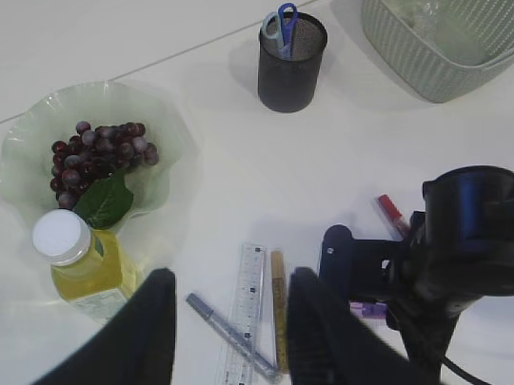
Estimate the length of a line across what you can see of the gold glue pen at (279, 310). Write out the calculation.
Physical size ~ 13.1 cm
Opposite edges: (277, 250), (283, 372)
Apparent size = sqrt((283 - 277)**2 + (372 - 250)**2) = 122 px
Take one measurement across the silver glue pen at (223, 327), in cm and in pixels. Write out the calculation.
Physical size ~ 13.0 cm
Opposite edges: (188, 294), (278, 380)
Apparent size = sqrt((278 - 188)**2 + (380 - 294)**2) = 124 px
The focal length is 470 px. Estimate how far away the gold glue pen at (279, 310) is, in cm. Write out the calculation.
Depth = focal length * physical size / apparent size = 470 * 13.1 / 122 = 50.5 cm
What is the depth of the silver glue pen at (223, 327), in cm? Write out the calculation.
Depth = focal length * physical size / apparent size = 470 * 13.0 / 124 = 49.3 cm
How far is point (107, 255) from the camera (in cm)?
41.4
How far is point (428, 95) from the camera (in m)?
0.628
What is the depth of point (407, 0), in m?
0.709
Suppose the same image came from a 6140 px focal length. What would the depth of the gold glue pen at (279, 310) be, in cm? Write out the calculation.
Depth = focal length * physical size / apparent size = 6140 * 13.1 / 122 = 659.3 cm
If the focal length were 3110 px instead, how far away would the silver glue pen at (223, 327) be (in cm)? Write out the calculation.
Depth = focal length * physical size / apparent size = 3110 * 13.0 / 124 = 326.0 cm
